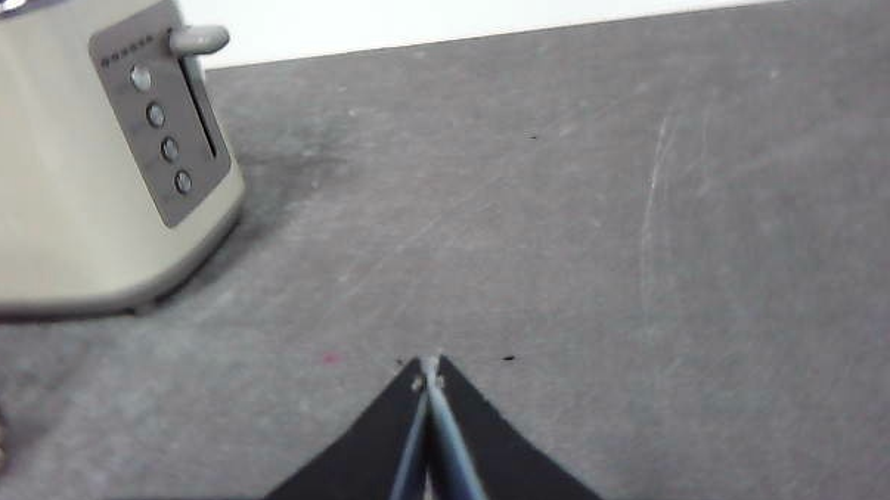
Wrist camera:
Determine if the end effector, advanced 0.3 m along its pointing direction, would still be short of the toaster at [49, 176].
no
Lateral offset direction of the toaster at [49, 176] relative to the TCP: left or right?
left
